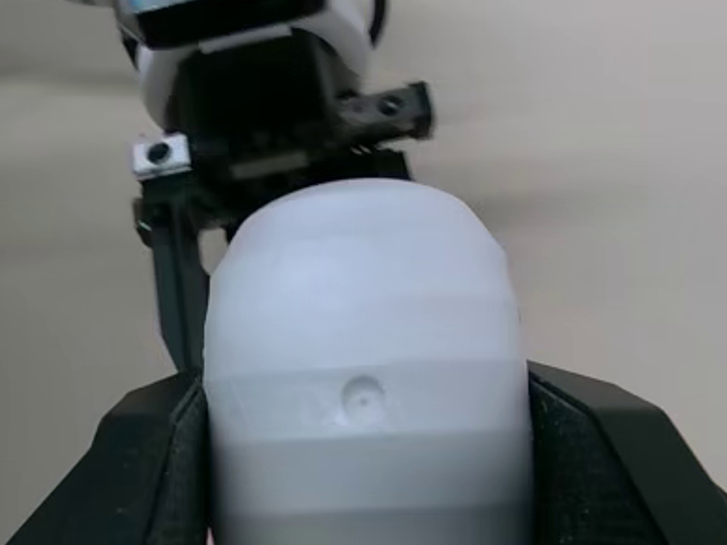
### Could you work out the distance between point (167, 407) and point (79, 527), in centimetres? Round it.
It comes to 2 centimeters.

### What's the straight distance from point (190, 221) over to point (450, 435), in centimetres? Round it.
Estimated: 11 centimeters.

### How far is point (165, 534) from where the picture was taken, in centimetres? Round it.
The camera is 6 centimeters from point (165, 534).

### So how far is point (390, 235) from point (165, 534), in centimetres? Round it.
Approximately 4 centimeters.

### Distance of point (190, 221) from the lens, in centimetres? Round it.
Around 18 centimeters.

